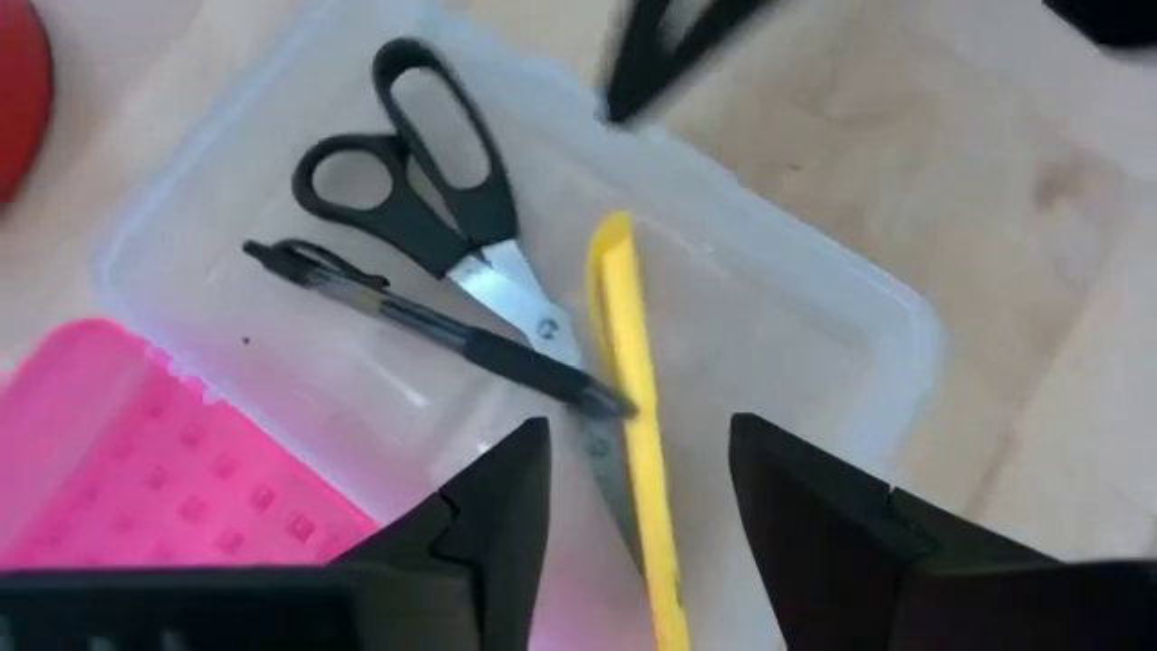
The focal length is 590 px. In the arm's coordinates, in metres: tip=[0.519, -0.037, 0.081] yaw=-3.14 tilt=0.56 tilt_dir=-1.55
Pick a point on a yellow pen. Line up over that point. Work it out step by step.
Yellow pen: pixel (633, 416)
Going straight down, the gripper lands at: (621, 443)
Error right in the image ≈ 0.003 m
Error up in the image ≈ 0.007 m
Image right, in the arm's axes = (cos(yaw), sin(yaw)) = (cos(-3.14), sin(-3.14)) = (-1.000, -0.002)
Image up, in the arm's axes = (-sin(yaw), cos(yaw)) = (0.002, -1.000)
Move = error right × image right + error up × image up = 0.003 × (-1.000, -0.002) + 0.007 × (0.002, -1.000) = (-0.003, -0.007) m
Goal = tip + move = (0.519, -0.037) + (-0.003, -0.007) = (0.516, -0.044) m
Distance to move = √((-0.003)² + (-0.007)²) = 0.008 m
Lined up already (within 0.02 m)? 0.008 < 0.02, so yes
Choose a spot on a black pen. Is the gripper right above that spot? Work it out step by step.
Black pen: pixel (436, 335)
Going straight down, the gripper lands at: (621, 443)
Error right in the image ≈ -0.057 m
Error up in the image ≈ 0.033 m
Image right, in the arm's axes = (cos(yaw), sin(yaw)) = (cos(-3.14), sin(-3.14)) = (-1.000, -0.002)
Image up, in the arm's axes = (-sin(yaw), cos(yaw)) = (0.002, -1.000)
Move = error right × image right + error up × image up = -0.057 × (-1.000, -0.002) + 0.033 × (0.002, -1.000) = (0.057, -0.033) m
Goal = tip + move = (0.519, -0.037) + (0.057, -0.033) = (0.576, -0.070) m
Distance to move = √(0.057² + (-0.033)²) = 0.066 m
Lined up (within 0.02 m)? 0.066 ≥ 0.02, so no
